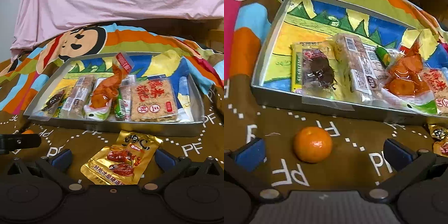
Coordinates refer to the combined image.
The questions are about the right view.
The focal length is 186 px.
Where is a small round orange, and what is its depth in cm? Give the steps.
Position in the image: (312, 144)
Edges: (293, 144), (332, 144)
Span in pixels = 332 - 293 = 39 px
Real span: about 3.4 cm
Depth = focal length * real span / span in pixels = 186 * 3.4 / 39 = 16.2 cm
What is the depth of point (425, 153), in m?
0.087
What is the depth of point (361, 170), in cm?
15.6
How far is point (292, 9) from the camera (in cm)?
33.8
